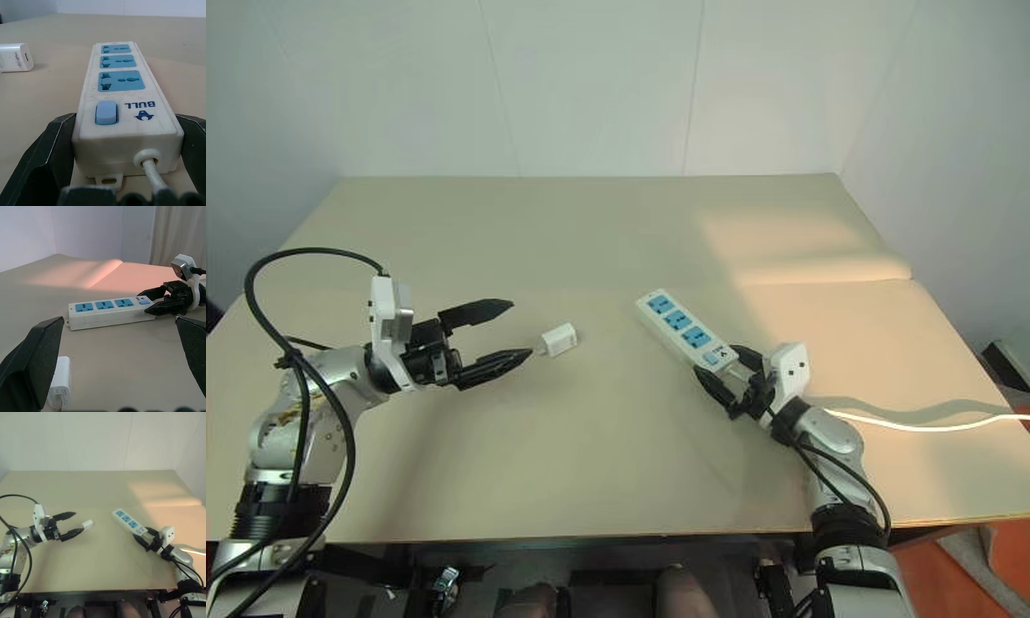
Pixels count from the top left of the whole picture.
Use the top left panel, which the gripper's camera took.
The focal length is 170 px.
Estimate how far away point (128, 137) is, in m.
0.079
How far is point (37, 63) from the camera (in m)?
0.264
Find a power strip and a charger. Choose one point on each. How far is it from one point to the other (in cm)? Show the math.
Power strip: at (120, 82), depth ~ 12.4 cm
Charger: at (11, 57), depth ~ 22.5 cm
Difference in the image plane ~ 14.8 cm
Depth difference = 22.5 - 12.4 = 10.1 cm
Distance = sqrt(difference in the image plane**2 + depth difference**2) = sqrt(14.8**2 + 10.1**2) = 17.9 cm
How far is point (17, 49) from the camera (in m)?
0.218
